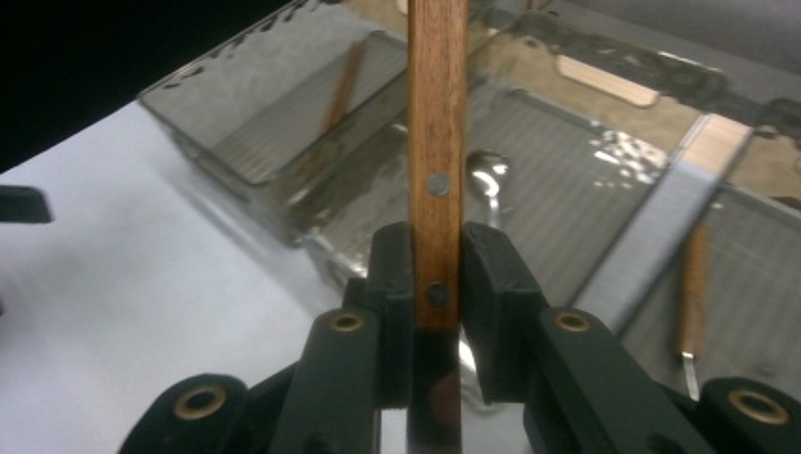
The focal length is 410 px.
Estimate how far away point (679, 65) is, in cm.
28.0
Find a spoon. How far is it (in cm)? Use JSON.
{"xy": [488, 163], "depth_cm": 33.7}
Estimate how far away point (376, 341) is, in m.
0.062
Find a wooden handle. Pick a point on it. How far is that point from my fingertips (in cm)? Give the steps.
Where the fingertips would meet: at (432, 251), depth ≈ 11.2 cm
Wooden handle: at (443, 163), depth ≈ 8.6 cm
Forward = object depth - fingertip depth = 8.6 - 11.2 = -2.6 cm
Right of the fingertips ≈ 0.0 cm
Down from the fingertips ≈ -2.0 cm
Total distance = sqrt(forward^2 + right^2 + down^2) = sqrt((-2.6)^2 + 0.0^2 + (-2.0)^2) = 3.3 cm
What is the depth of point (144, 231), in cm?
33.1
